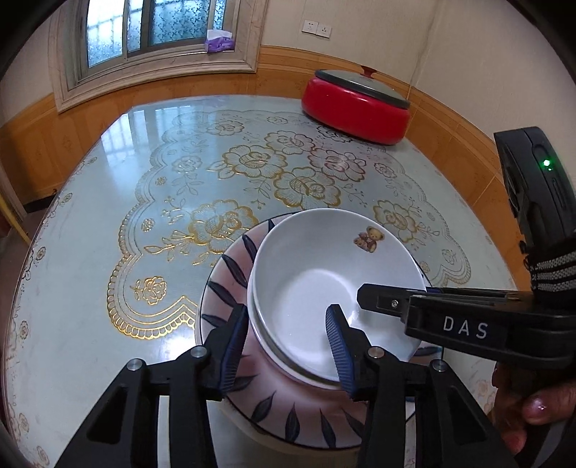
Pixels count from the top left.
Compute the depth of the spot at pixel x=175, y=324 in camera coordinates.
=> About 208 millimeters
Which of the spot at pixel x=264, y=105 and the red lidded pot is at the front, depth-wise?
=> The red lidded pot
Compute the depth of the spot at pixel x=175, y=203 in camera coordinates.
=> About 302 millimeters
